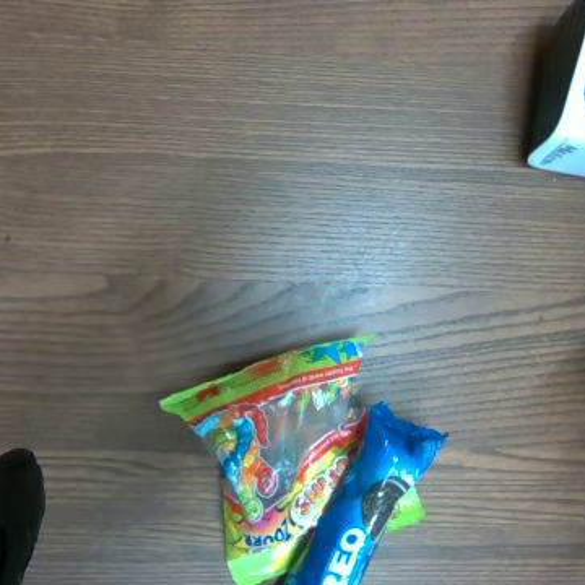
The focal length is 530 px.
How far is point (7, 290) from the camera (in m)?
0.368
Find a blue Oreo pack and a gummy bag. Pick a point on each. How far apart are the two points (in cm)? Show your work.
Blue Oreo pack: pixel (402, 446), depth ≈ 34.2 cm
Gummy bag: pixel (275, 415), depth ≈ 32.9 cm
Offset across the image ≈ 8.4 cm
Depth offset = 34.2 - 32.9 = 1.3 cm
Distance = sqrt(offset across the image^2 + depth offset^2) = sqrt(8.4^2 + 1.3^2) = 8.5 cm
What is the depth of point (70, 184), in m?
0.374
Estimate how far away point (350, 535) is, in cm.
33.6
